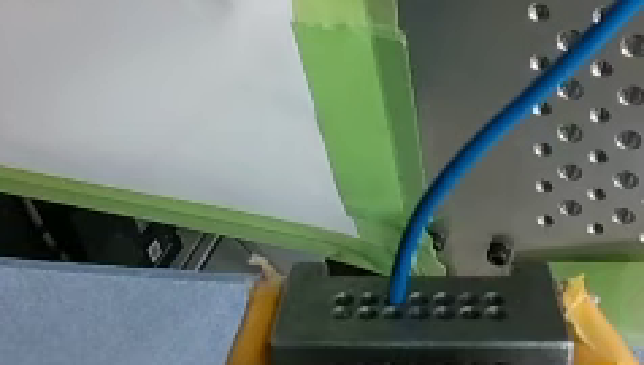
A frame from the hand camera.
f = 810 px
Distance between the spot at <642, 20> and the spot at <96, 323> please
(in metres)
Answer:
0.344 m.
How far back from the lens is the spot at <399, 87>? (in metres)
Answer:
0.308 m.
Distance of the spot at <69, 174> from the lens? (in metres)
Answer:
0.465 m.
Find the depth of the spot at <96, 323>. (in metres)
Answer:
0.471 m.
Distance of the spot at <434, 236> from the lens? (in metres)
Answer:
0.366 m.
